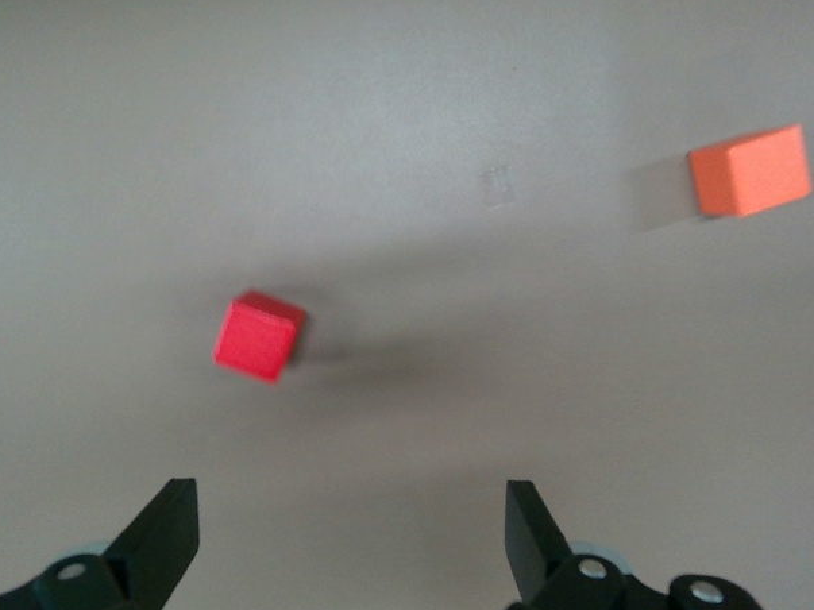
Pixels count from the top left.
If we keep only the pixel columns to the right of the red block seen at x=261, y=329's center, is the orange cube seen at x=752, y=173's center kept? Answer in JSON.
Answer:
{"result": "yes"}
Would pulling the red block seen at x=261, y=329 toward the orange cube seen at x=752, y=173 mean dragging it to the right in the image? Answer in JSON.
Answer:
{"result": "yes"}
